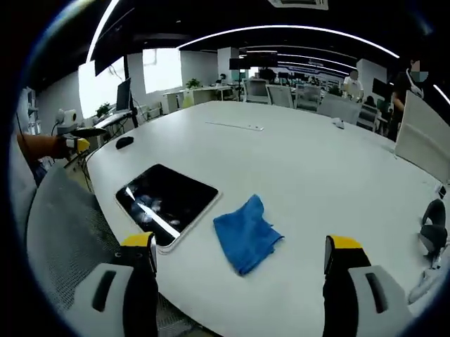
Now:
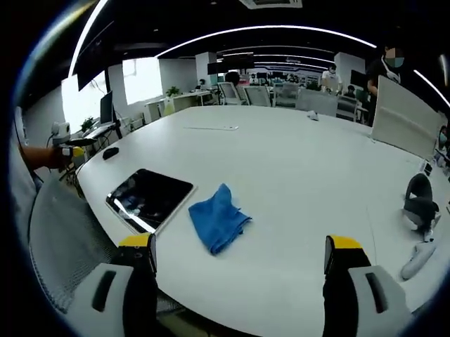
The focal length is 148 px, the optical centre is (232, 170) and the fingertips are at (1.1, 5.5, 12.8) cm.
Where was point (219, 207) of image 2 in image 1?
[251, 224]
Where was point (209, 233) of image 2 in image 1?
[237, 252]
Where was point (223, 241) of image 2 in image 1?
[254, 262]
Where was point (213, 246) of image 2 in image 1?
[243, 267]
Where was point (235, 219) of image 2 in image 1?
[267, 236]
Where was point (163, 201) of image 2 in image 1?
[183, 208]
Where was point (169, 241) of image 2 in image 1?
[189, 253]
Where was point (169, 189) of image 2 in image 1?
[190, 192]
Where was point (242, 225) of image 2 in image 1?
[274, 244]
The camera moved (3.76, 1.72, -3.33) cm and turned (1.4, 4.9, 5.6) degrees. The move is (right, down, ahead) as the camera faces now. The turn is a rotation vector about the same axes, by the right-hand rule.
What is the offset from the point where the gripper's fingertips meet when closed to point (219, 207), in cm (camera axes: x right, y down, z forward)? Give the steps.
Same point in image 1: (251, 224)
Lens distortion: small
Corrected for the turn = (251, 224) rotated by (-1.4, -4.9, -5.6) degrees = (244, 226)
Parallax in x = 244 − 219 = 25 px
Pixels from centre = 244 − 232 = 12 px
Depth = (focal length × move right − pixels from centre × move ahead) / parallax = (148 × 3.76 − 12 × (-3.33)) / 25 = (556.48 − (-39.96)) / 25 = 596.44 / 25 = 23.9 cm
Right of the camera ≈ -2.1 cm
Down from the camera ≈ 6.2 cm
From the fingertips = (right, down, depth) − fingertips = (-2.1, 6.2, 23.9) − (1.1, 5.5, 12.8) = (-3.2, 0.7, 11.1) cm
Between the fingers? no
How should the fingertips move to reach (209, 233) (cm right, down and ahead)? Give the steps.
Same point in image 1: (237, 252)
Lens distortion: too large to triangulate
Depth ≈ 20.5 cm
Right of the camera ≈ -3.4 cm
Down from the camera ≈ 9.5 cm
From the fingertips = (right, down, depth) − fingertips = (-3.4, 9.5, 20.5) − (1.1, 5.5, 12.8) = (-4.5, 4.0, 7.7) cm
Between the fingers? no
